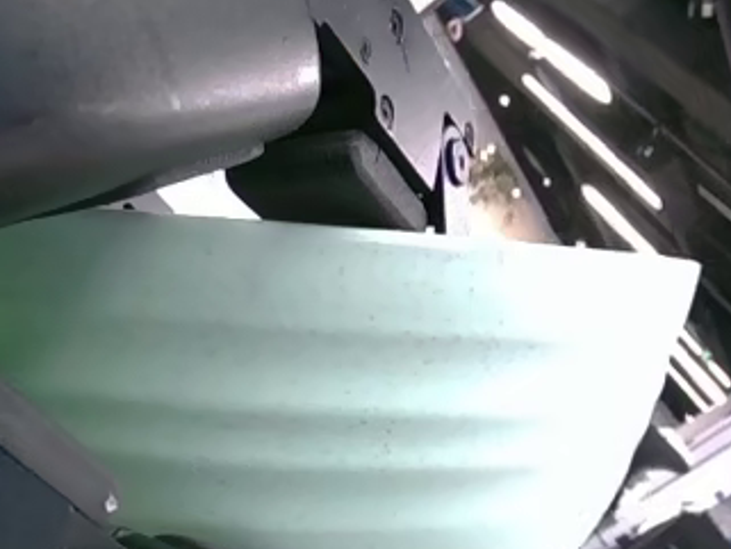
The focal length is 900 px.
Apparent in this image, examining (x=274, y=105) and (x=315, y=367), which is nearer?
(x=274, y=105)

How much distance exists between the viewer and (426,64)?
0.153 metres

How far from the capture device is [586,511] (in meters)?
0.170

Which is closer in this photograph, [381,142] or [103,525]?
[103,525]

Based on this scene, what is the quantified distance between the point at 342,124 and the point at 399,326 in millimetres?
32

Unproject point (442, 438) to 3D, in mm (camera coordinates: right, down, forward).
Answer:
(12, 27, 143)

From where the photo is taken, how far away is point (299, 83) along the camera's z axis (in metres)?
0.103

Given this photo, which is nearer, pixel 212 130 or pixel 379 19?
pixel 212 130

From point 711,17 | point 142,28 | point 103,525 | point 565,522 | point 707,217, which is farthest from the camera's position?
point 707,217

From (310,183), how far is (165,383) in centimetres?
3.9

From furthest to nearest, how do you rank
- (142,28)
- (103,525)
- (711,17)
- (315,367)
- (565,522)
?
(711,17), (565,522), (315,367), (103,525), (142,28)

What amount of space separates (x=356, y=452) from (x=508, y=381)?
28mm

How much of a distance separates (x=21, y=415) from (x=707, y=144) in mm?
5923

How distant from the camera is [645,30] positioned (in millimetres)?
5135

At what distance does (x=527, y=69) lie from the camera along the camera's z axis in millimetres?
5915

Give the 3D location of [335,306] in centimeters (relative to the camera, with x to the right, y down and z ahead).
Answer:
(-0.5, 0.5, 13.6)

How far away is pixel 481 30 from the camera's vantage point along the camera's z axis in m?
5.911

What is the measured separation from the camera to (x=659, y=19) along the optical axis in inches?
203.05

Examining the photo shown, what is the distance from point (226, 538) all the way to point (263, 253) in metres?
0.046

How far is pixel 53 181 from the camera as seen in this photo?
0.081 m

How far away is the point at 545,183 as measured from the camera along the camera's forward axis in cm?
605.9

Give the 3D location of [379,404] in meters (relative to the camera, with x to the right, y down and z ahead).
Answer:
(0.002, 0.020, 0.138)
